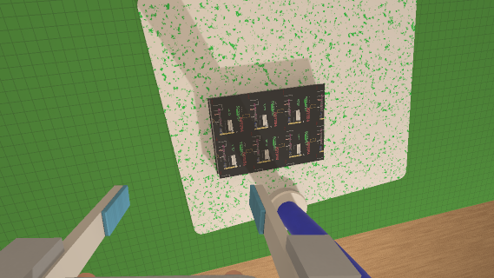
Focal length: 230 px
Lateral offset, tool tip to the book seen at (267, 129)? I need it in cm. For the book seen at (267, 129): 11.5 centimetres to the right.
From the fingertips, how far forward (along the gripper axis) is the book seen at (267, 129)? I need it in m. About 0.274 metres.
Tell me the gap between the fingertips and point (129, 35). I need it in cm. roughly 32.5 centimetres
